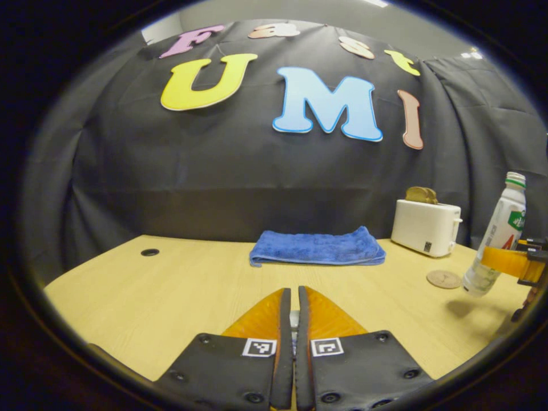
Measure how far the surface at (335, 318) and the surface at (306, 244) are from each other. Measure in mm. -> Between the surface at (335, 318) and the surface at (306, 244), the distance is 421 millimeters.
distance the surface at (319, 221) and the surface at (424, 160)
Measure in mm. -> The direct distance between the surface at (319, 221) and the surface at (424, 160) works out to 559 millimeters.
How far does the camera sit from the surface at (398, 256)? Measure in mm. -> In this image, the depth of the surface at (398, 256) is roughly 425 millimeters.
Depth to the surface at (319, 221), please. Measure in mm. -> The camera's distance to the surface at (319, 221) comes out to 576 millimeters.
What's the depth to the surface at (385, 230)? Measure in mm. -> The image puts the surface at (385, 230) at a depth of 589 millimeters.
What's the extra depth of the surface at (424, 160) beyond the surface at (335, 318)? Measure in mm. -> From the camera, the surface at (424, 160) is more distant than the surface at (335, 318) by 471 millimeters.
How far is the surface at (306, 244) from where the picture was taken? Measure in mm. -> The depth of the surface at (306, 244) is 494 millimeters.
How much distance separates the camera from the surface at (192, 245)? Measure in mm. -> From the viewpoint of this photo, the surface at (192, 245) is 542 millimeters away.
